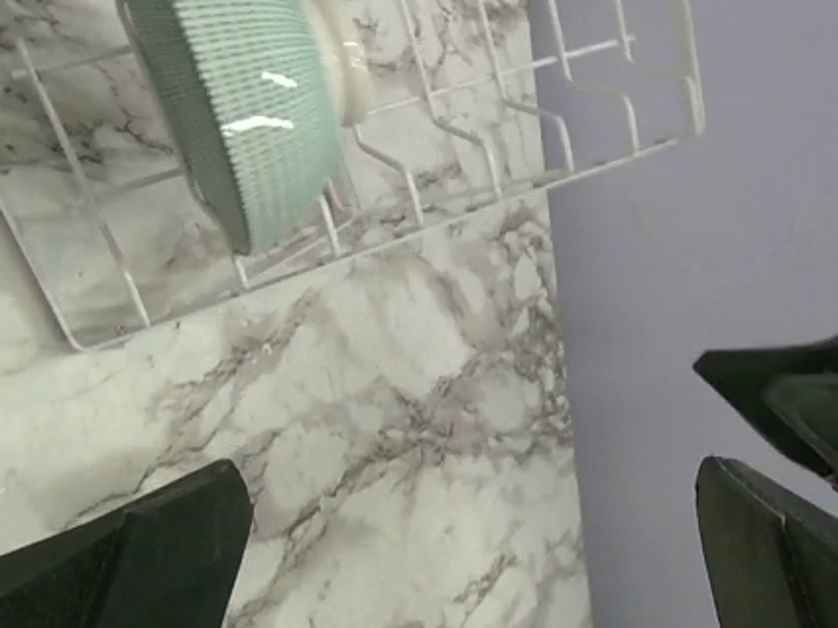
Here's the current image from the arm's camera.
- Along the approach vector, what's the offset from the TCP to the rack located at (26, 54)? Tell me briefly.
- Roughly 0.194 meters ahead of the tips.
- Along the approach vector, what's the offset from the TCP to the pale teal bowl located at (240, 52)? Tell me briefly.
- Roughly 0.124 meters ahead of the tips.
- How far is the rack located at (26, 54) laterally from where the fingertips are? Answer in a sentence.
- That's 0.170 meters to the left.
